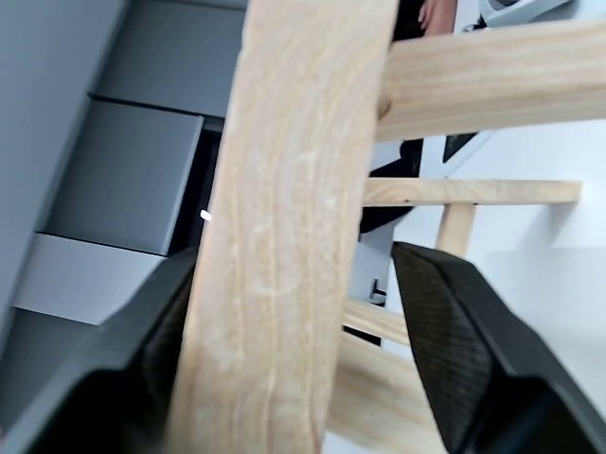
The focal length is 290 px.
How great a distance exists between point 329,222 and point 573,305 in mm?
294

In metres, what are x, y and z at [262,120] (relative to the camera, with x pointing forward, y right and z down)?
(0.065, -0.010, -0.027)

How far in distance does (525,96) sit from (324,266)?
74 millimetres

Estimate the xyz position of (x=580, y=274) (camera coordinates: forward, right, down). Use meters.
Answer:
(0.243, 0.232, 0.030)

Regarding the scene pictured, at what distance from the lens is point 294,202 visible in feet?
0.208

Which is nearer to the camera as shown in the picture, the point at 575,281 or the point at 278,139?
the point at 278,139

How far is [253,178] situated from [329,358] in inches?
1.65

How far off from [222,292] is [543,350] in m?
0.063

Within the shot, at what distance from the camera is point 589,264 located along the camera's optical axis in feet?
0.775

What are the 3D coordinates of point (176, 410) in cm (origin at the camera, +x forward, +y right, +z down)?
(5.9, -2.7, 3.5)

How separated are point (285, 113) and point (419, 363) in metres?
0.075

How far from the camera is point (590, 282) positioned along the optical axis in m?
0.232

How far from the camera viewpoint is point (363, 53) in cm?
6.2

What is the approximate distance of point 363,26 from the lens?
0.205 feet

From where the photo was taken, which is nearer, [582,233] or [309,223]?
[309,223]

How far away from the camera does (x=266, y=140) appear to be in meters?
0.064

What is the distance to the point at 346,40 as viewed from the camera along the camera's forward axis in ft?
0.205

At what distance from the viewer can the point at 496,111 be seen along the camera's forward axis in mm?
83

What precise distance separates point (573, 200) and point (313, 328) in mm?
319

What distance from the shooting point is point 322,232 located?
0.062 metres

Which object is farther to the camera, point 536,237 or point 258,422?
point 536,237
